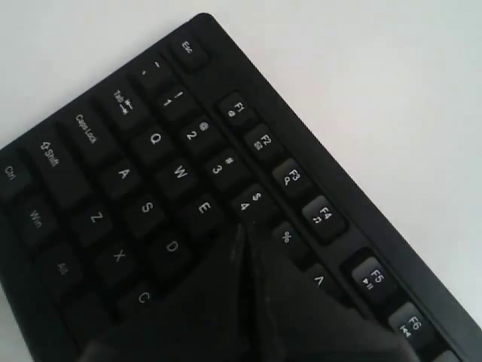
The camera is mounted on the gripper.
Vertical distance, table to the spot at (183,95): 2.0 cm.
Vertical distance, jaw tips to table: 4.1 cm.
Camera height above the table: 16.6 cm.
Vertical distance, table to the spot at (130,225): 1.7 cm.
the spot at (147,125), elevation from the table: 1.8 cm.
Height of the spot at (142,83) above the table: 1.8 cm.
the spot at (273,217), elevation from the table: 2.1 cm.
